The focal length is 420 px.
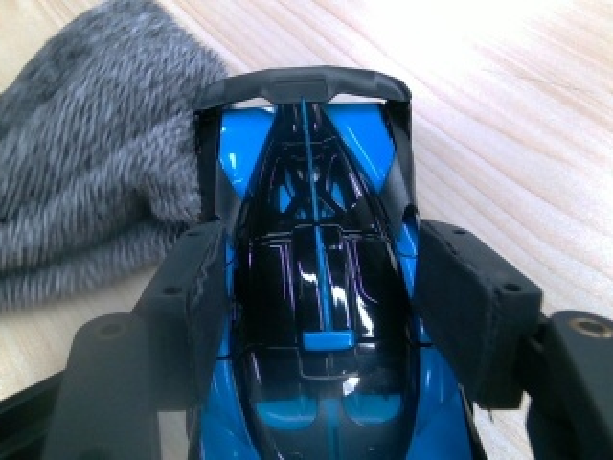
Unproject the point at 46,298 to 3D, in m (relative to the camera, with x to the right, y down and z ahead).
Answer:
(-0.083, 0.022, 0.129)

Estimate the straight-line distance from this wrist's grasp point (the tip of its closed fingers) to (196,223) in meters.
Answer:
0.036

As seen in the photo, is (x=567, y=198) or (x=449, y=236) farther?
(x=567, y=198)

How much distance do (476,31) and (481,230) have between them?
10.9cm

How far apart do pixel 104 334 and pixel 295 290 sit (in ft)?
0.124

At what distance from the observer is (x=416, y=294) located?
0.303 feet

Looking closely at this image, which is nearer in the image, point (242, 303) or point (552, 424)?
point (552, 424)

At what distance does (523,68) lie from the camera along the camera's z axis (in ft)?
0.617

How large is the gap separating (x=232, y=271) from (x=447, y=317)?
1.82 inches

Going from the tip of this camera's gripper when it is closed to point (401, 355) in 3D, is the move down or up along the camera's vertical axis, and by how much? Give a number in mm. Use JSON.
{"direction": "down", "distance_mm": 19}

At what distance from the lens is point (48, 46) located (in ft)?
0.438

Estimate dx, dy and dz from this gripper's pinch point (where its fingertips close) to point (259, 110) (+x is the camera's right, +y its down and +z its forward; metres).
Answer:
(-0.016, -0.041, 0.006)

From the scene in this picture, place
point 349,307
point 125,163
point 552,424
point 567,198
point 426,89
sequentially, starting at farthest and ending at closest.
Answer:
point 426,89, point 567,198, point 125,163, point 349,307, point 552,424

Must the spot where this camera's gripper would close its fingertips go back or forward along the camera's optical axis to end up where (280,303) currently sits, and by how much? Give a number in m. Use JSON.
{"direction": "back", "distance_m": 0.028}

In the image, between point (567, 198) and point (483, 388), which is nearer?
point (483, 388)

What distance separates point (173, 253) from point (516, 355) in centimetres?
6.4

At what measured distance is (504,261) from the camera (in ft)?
0.249

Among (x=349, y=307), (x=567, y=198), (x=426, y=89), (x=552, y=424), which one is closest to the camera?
(x=552, y=424)

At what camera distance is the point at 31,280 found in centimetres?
12.7

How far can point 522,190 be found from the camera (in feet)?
0.512

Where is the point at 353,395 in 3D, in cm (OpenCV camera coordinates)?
(0.9, 3.2, 8.2)

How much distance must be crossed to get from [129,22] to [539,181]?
156 mm

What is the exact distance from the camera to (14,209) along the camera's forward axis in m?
0.121

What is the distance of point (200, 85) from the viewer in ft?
0.395

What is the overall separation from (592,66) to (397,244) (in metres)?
0.160

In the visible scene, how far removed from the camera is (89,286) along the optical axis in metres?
0.131

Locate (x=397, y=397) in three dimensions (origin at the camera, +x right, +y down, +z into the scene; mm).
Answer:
(18, 33, 83)
